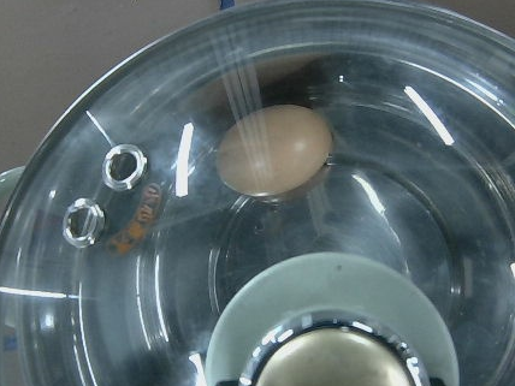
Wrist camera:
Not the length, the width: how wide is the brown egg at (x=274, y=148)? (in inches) Somewhere near 2 inches.
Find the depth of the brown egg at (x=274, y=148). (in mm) 260 millimeters or so.
